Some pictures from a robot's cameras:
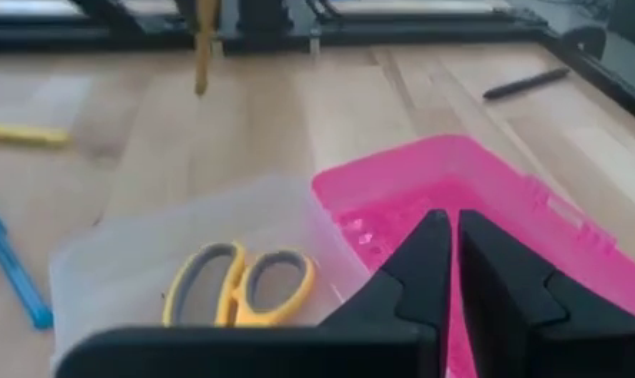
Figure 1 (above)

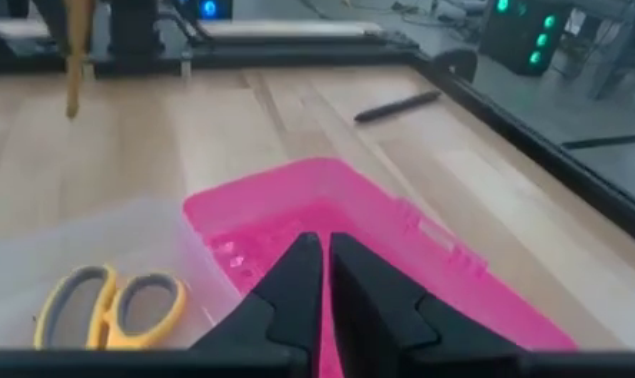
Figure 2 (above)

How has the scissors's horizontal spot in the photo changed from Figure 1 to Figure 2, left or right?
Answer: left
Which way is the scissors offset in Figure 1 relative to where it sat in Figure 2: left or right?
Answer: right
